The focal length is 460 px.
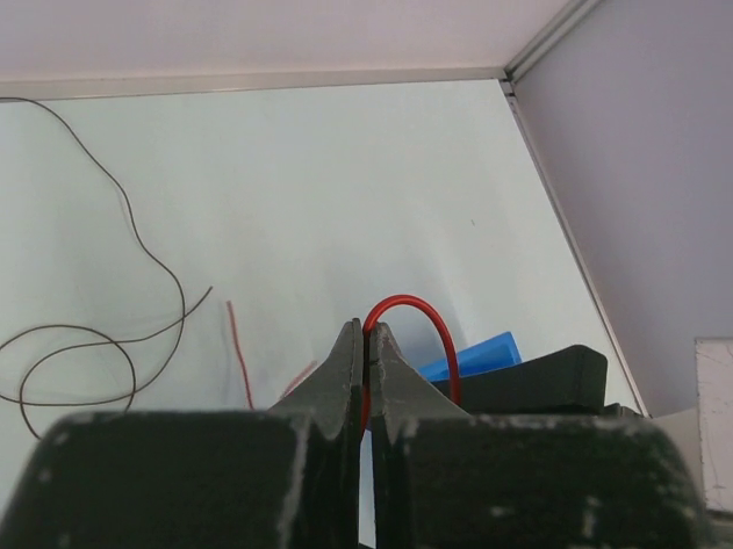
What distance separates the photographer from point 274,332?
1.666ft

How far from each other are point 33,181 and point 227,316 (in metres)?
0.232

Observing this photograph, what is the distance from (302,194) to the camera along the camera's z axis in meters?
0.570

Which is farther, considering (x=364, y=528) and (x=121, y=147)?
(x=121, y=147)

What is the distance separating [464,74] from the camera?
768 millimetres

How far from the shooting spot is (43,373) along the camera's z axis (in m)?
0.414

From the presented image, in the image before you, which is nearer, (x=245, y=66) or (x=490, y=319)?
(x=245, y=66)

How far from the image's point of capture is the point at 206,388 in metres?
0.464

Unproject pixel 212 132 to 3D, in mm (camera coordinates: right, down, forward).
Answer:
(-185, -170, 546)

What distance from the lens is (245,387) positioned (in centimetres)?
48.0

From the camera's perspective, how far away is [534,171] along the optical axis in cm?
75.3

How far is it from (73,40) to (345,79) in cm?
33.1

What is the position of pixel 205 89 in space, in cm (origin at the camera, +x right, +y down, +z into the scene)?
(-19.8, -22.7, 55.8)

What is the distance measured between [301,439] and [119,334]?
1.561ft

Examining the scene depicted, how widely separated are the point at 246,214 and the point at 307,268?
95 mm

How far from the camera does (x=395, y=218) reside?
615 millimetres
